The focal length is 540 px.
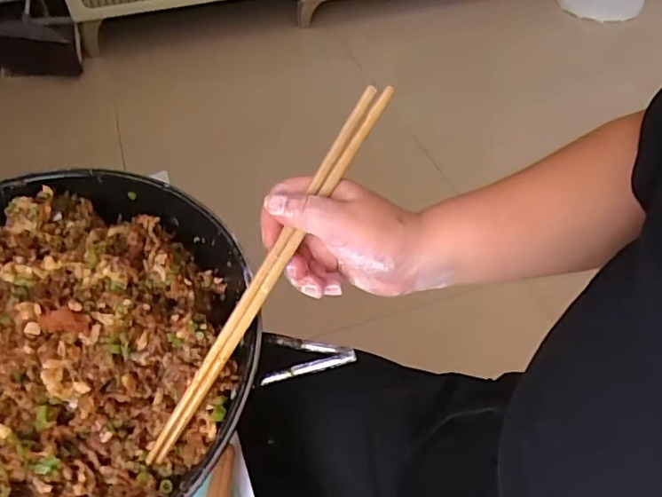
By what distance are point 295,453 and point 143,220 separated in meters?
0.23

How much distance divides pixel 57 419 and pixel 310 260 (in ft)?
0.62

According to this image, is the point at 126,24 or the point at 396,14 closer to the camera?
the point at 126,24

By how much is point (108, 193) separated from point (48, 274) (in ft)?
0.29

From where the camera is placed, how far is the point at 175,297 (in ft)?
1.29

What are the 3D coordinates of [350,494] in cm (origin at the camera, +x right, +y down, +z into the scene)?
(1.6, 19.5, 43.1)

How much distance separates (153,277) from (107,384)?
80 mm

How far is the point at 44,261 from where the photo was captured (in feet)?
1.30

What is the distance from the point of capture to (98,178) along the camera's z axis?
443mm

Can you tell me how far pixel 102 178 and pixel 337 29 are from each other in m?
1.86

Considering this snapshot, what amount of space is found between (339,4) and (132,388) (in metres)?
2.00

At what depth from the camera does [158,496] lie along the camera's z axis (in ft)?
1.09

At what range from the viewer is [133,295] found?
1.245 ft

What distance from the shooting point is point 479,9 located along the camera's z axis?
216.2 cm

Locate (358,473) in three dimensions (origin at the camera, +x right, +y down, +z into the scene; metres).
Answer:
(0.022, 0.181, 0.437)

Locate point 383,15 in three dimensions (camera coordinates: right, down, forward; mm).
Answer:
(205, -903, 2110)

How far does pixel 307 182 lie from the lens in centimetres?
34.8

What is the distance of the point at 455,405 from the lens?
1.272 feet

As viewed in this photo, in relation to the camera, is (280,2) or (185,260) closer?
(185,260)

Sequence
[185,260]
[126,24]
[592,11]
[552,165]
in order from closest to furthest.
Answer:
1. [552,165]
2. [185,260]
3. [126,24]
4. [592,11]

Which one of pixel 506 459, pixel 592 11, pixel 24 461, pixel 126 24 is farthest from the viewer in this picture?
pixel 592 11

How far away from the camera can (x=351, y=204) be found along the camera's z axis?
330 millimetres
